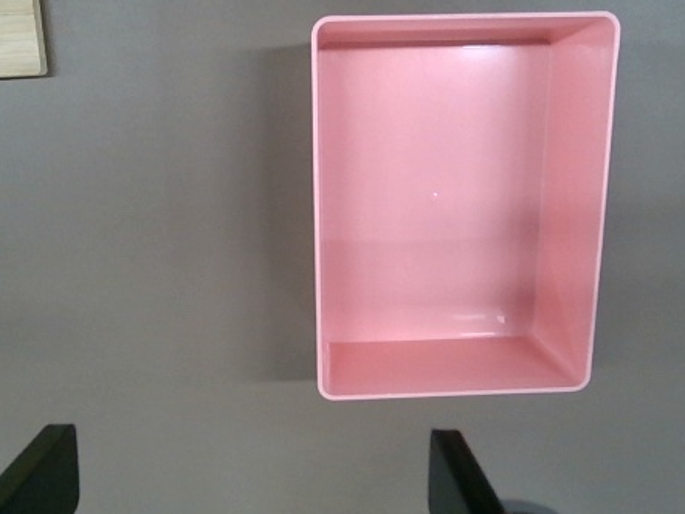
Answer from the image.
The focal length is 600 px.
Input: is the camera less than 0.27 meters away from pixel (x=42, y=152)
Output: No.
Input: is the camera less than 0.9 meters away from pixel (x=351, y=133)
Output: Yes.
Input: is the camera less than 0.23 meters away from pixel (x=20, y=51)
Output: No.
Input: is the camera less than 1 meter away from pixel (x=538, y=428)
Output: Yes.
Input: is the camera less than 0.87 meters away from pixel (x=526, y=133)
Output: Yes.
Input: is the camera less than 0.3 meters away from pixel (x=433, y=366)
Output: No.
